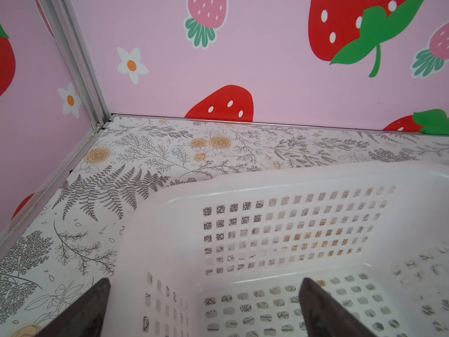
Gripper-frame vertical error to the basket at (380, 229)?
down by 3.7 cm
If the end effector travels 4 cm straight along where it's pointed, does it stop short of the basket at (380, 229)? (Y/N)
Y
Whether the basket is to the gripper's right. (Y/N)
Y
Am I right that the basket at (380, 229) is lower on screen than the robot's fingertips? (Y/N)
N
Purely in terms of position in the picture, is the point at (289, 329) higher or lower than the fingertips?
lower
